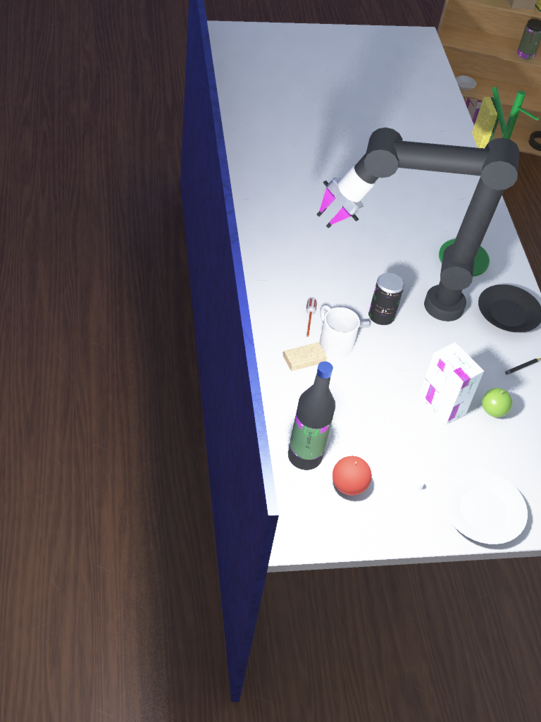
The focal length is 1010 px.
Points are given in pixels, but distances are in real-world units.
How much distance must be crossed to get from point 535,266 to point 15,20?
7.926ft

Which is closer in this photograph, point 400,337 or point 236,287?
point 236,287

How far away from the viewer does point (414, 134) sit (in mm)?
2970

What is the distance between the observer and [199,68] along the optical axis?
9.518 feet

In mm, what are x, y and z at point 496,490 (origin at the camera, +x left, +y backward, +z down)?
(-487, -2174, 278)

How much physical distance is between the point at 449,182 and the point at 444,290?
525 millimetres

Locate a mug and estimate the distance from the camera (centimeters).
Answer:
(338, 331), 242.7 centimeters

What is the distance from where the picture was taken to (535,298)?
8.356ft

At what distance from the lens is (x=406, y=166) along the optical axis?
2.224 m

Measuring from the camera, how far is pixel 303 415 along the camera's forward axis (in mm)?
2036

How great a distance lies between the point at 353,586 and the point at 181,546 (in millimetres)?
484

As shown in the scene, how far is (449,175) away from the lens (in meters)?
2.864

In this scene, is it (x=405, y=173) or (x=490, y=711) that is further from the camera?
(x=405, y=173)

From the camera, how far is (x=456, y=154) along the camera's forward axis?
7.135 feet

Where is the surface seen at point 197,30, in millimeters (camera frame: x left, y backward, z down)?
(212, -2935, -958)

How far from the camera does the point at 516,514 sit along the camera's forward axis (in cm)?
213.5

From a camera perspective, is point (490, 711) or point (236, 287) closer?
point (236, 287)

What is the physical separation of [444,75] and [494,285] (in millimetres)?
941
